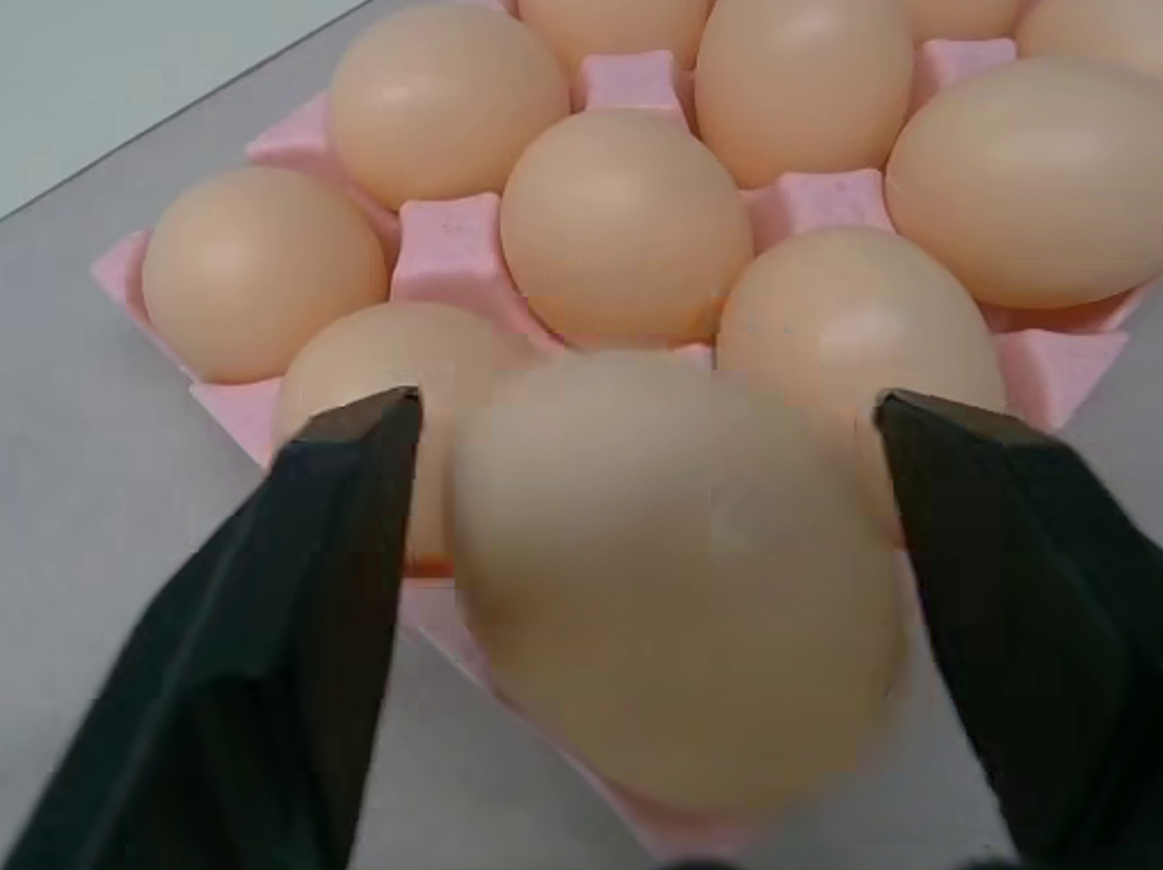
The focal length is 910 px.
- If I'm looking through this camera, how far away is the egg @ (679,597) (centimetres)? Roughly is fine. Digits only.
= 9
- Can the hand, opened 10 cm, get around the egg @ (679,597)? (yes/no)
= Yes
